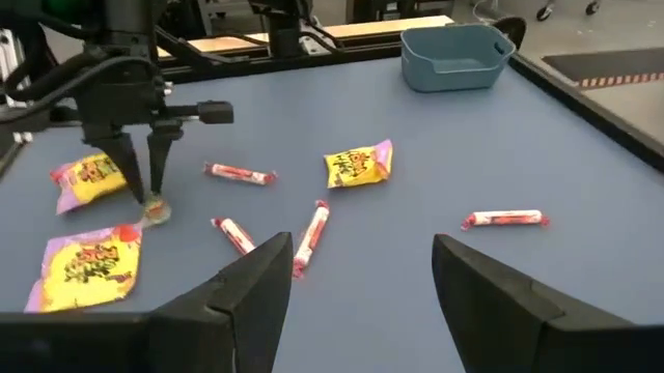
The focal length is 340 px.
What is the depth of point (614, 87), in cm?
223.4
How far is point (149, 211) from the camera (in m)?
0.33
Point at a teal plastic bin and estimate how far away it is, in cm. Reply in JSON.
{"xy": [454, 56], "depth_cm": 55.5}
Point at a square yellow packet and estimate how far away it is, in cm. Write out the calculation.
Pixel: (358, 166)
Edge pixels: (329, 174), (391, 158)
Size in pixels = √((391 − 329)² + (174 − 158)²) = 64 px
Actual size ≈ 6.9 cm
Distance from the camera = focal length × actual size / size in pixels = 340 × 6.9 / 64 = 36.7 cm
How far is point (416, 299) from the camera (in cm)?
26.7
